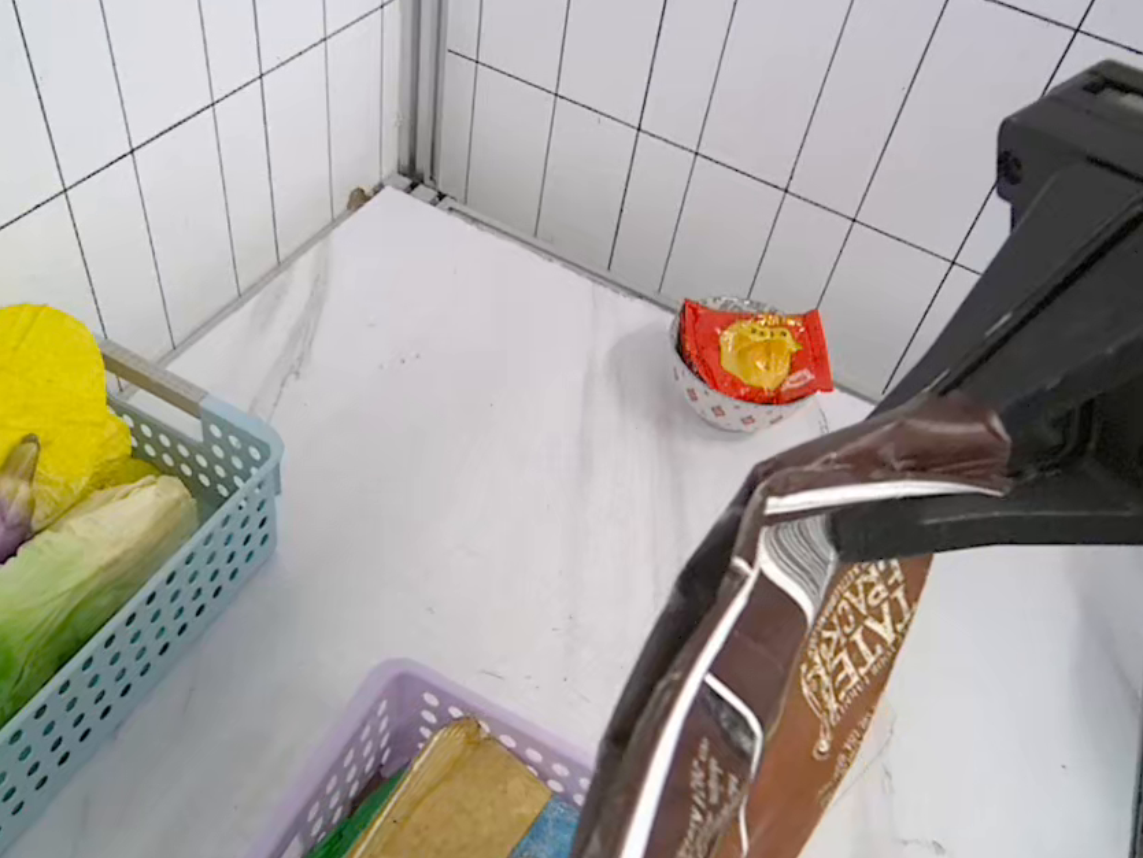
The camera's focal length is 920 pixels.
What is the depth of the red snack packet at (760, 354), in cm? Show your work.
Actual size ≈ 11.1 cm
Opposite edges: (679, 347), (829, 361)
Size in the image = √((829 − 679)² + (361 − 347)²) = 151 px
Distance from the camera = focal length × actual size / size in the image = 920 × 11.1 / 151 = 67.6 cm
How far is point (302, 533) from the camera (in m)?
0.603
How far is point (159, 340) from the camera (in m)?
0.691
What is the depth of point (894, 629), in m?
0.213
